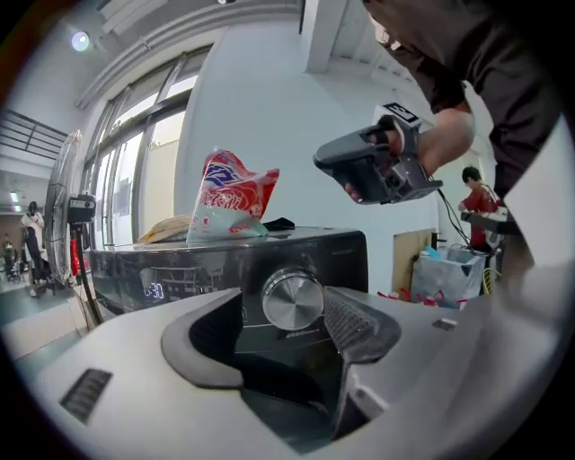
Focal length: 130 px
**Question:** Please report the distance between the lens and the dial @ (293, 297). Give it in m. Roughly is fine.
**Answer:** Roughly 0.12 m

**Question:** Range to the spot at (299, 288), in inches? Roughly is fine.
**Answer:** Roughly 5 in

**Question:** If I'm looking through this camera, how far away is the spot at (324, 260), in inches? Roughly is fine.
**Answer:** Roughly 6 in

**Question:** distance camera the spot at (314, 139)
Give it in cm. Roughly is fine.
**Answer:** Roughly 94 cm

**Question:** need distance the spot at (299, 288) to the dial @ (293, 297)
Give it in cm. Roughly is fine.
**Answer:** Roughly 1 cm

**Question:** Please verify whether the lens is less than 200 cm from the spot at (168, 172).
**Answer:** Yes

